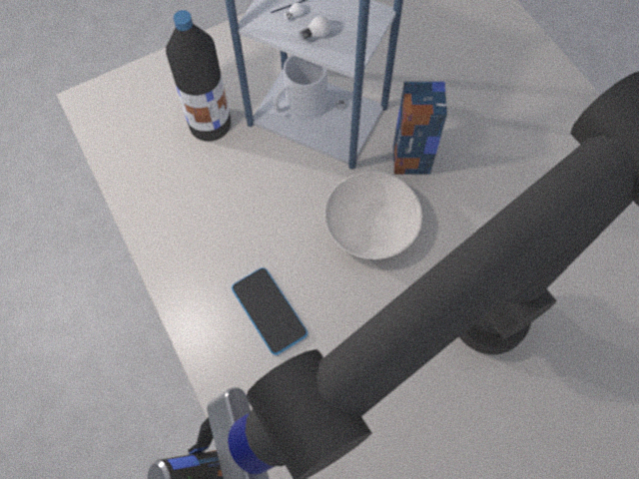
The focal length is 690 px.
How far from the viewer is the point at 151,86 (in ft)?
4.775

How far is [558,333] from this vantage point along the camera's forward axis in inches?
48.41

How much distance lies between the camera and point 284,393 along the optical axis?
0.741m

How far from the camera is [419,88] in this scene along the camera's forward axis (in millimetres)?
1197

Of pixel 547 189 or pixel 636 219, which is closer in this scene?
pixel 547 189

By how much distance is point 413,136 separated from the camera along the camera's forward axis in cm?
123.7

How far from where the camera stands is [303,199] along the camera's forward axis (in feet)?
4.402

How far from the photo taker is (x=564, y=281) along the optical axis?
1.269 metres

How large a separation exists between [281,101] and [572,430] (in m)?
0.822

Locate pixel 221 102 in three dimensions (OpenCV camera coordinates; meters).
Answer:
(-0.187, -0.262, 1.312)

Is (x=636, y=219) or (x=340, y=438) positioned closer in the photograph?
(x=340, y=438)

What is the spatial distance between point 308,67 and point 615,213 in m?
0.727

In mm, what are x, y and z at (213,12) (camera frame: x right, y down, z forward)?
(-403, -861, 2609)

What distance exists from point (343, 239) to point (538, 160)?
0.421 m

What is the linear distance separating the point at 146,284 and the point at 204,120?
0.334 metres

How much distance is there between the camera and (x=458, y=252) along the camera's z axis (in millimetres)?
758

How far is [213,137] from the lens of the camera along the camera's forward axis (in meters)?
1.385

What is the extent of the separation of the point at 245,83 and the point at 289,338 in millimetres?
477

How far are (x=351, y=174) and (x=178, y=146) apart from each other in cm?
35.7

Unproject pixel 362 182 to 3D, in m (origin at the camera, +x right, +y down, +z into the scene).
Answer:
(0.083, -0.110, 1.327)
